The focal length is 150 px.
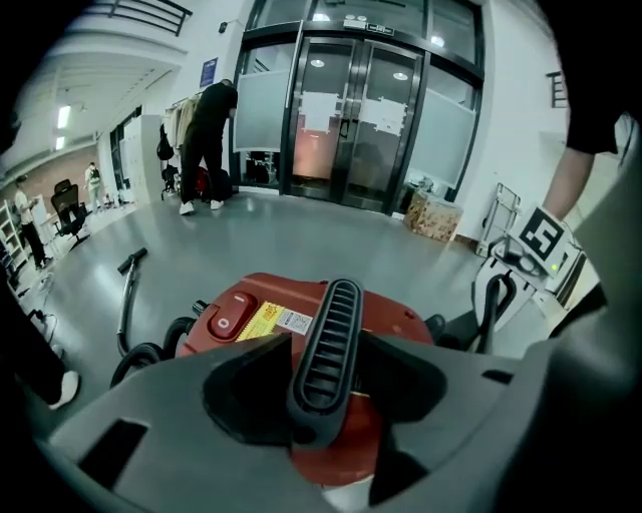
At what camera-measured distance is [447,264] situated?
1.313 metres

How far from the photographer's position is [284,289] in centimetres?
17.9

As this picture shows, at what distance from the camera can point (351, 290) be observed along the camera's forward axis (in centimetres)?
12.1

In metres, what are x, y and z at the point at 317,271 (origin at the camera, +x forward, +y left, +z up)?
(0.942, 0.041, -0.084)

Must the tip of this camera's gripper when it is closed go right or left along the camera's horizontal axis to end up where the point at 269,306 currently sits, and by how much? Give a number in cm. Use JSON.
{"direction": "left", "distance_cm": 6.7}

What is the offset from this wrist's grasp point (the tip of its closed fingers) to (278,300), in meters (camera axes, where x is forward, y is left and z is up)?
(0.054, 0.060, 0.005)

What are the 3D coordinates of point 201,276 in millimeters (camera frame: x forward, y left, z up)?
(716, 695, -104)

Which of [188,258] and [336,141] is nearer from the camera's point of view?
[188,258]

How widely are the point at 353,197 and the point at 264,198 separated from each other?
132.5 cm

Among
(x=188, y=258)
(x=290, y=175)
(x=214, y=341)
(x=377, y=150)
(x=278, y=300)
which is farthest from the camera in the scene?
(x=290, y=175)

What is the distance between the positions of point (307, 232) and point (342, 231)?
1.200 ft

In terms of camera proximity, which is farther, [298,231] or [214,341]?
[298,231]

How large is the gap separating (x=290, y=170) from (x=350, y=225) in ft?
4.399

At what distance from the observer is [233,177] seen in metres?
2.205

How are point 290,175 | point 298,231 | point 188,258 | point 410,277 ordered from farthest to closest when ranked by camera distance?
point 290,175
point 298,231
point 410,277
point 188,258

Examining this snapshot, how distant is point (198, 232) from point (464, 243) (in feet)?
11.331

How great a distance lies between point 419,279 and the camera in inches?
41.65

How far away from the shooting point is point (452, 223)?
1.640m

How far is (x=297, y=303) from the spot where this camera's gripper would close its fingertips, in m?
0.066

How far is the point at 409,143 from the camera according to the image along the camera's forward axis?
61.72 inches

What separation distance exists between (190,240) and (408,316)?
1446mm

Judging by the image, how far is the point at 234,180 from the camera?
2.233 meters

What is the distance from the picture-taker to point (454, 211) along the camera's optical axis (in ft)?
5.081

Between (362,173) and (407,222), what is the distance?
95.4 centimetres

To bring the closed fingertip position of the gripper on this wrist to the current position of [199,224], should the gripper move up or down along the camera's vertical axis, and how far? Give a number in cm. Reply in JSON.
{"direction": "up", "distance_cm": 37.1}

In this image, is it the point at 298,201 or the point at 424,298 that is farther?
the point at 298,201

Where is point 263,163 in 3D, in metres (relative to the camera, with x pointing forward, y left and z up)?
(2.099, 0.971, 1.506)
